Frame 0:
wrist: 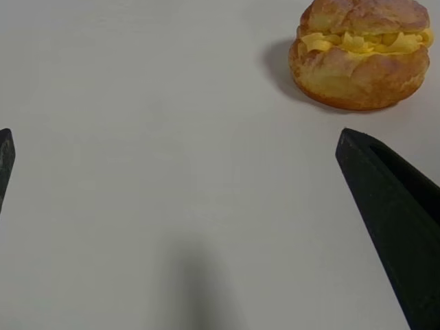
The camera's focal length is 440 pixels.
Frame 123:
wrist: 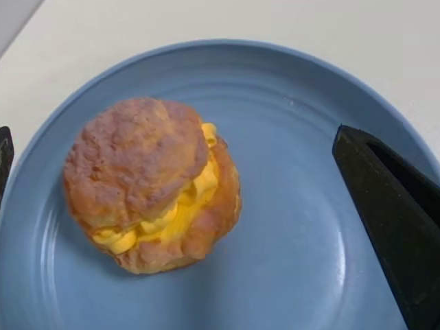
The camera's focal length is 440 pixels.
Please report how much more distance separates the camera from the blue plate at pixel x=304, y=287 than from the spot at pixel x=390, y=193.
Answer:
About 10.1 centimetres.
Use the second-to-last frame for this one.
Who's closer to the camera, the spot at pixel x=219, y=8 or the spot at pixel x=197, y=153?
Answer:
The spot at pixel x=197, y=153.
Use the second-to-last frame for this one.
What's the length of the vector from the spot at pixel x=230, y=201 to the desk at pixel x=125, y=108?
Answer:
About 9.3 centimetres.
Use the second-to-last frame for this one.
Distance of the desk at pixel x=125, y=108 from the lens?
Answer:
About 26.6 centimetres.
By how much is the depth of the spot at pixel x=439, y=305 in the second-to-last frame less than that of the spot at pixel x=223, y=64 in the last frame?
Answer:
13.6 centimetres.
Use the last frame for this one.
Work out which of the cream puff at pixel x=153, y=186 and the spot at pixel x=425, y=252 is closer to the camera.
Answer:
The spot at pixel x=425, y=252.
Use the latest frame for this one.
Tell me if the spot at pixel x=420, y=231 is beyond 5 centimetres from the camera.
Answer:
Yes.
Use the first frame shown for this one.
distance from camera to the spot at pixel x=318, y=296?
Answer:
About 19.1 centimetres.
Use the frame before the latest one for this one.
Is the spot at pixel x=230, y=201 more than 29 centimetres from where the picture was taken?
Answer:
No.
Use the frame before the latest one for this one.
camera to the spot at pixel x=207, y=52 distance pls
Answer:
About 31.1 centimetres.
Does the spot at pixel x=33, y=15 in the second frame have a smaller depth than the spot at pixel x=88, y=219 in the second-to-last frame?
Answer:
No.
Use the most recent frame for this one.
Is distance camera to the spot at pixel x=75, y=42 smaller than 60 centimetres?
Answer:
Yes.
